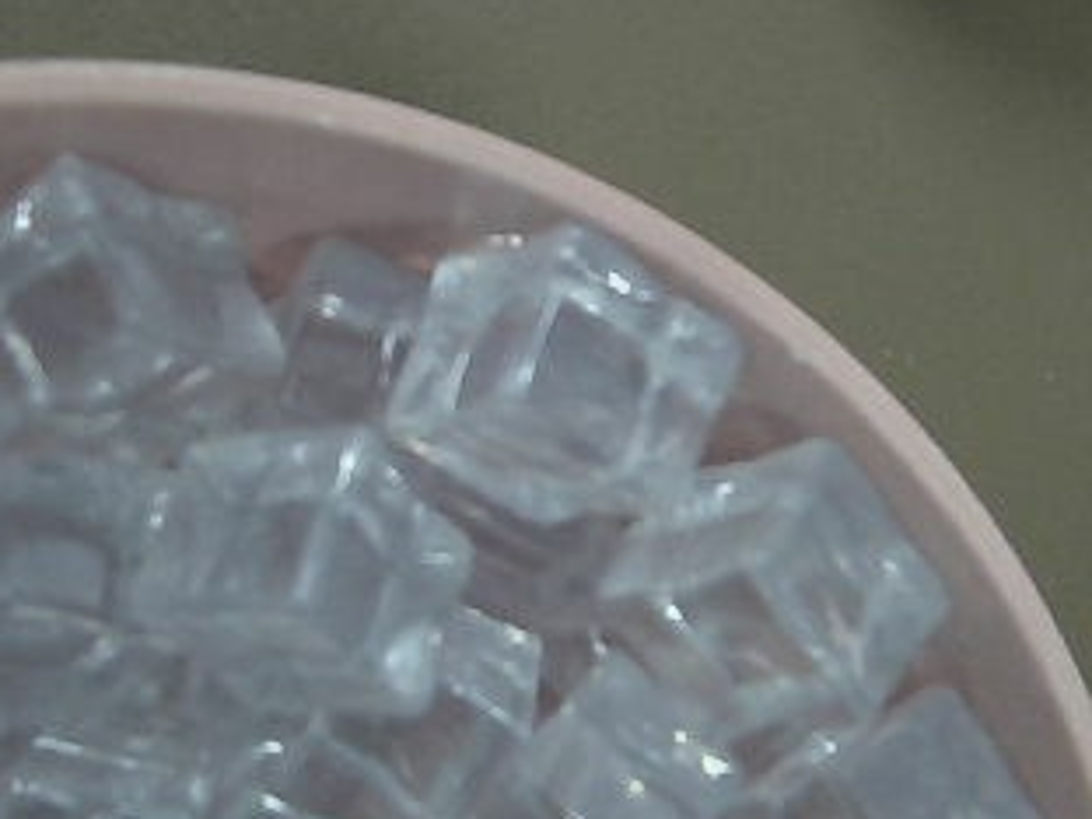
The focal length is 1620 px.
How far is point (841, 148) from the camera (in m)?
0.260
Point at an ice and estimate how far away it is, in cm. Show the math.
Position in the image: (565, 386)
Opposite edges: (428, 308), (701, 445)
Apparent size = sqrt((701 - 428)^2 + (445 - 308)^2) = 305 px
True size ≈ 2.9 cm
Depth = focal length * true size / apparent size = 1620 * 2.9 / 305 = 15.4 cm
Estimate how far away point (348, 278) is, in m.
0.158
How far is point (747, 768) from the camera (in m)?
0.168
